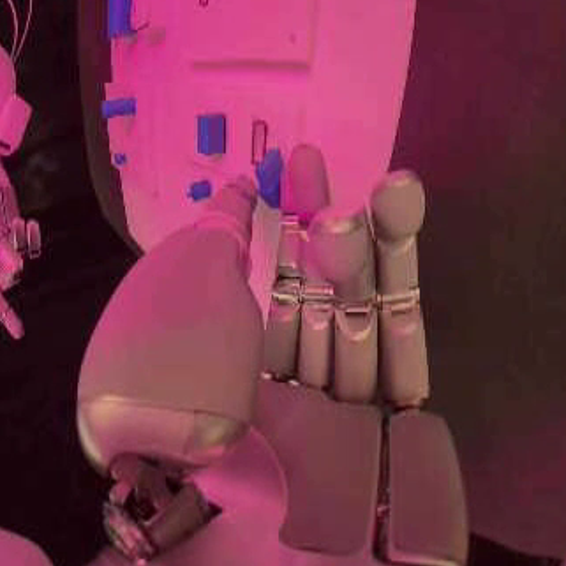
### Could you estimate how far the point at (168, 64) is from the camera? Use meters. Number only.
0.157

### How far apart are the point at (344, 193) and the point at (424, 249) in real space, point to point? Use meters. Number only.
0.053

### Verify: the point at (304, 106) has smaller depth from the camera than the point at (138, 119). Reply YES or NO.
YES.

